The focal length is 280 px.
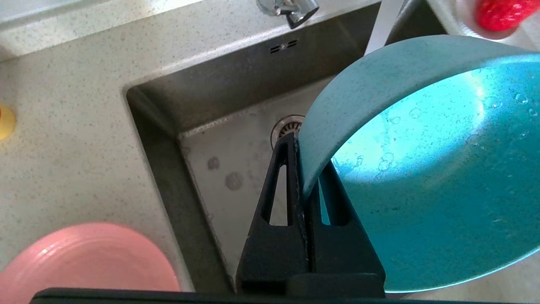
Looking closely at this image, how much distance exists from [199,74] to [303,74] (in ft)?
0.772

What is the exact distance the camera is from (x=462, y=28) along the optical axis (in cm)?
43.5

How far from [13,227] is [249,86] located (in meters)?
0.400

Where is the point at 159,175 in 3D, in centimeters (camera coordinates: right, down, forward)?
(-15.3, 2.8, 37.8)

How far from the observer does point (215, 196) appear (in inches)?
22.03

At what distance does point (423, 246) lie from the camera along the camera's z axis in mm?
171

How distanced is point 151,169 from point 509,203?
356mm

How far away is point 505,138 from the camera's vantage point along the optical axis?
155 mm

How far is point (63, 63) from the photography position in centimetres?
38.1

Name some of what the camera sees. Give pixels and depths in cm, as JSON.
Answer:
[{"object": "teal-blue bowl", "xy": [430, 169], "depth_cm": 18.0}]

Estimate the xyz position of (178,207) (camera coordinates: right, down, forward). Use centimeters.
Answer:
(-13.6, 7.6, 40.1)

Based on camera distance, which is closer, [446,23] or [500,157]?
[500,157]

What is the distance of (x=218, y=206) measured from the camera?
55.5 centimetres

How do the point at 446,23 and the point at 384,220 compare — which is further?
the point at 446,23

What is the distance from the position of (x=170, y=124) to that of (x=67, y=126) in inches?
7.64

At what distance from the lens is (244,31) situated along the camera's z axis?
0.413 meters

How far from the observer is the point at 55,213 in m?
0.326

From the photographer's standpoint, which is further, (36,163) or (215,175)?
(215,175)
